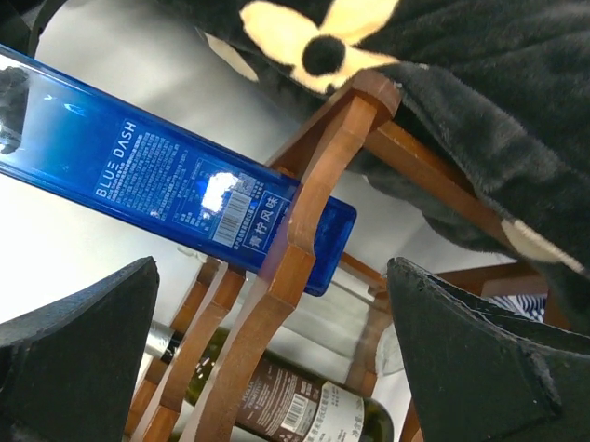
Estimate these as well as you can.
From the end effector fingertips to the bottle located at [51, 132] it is 5.4 inches.
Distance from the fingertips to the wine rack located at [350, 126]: 4.0 inches.
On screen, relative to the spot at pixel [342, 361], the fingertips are higher.
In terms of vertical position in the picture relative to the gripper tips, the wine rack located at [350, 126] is further up.
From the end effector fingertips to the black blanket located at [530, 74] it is 7.5 inches.
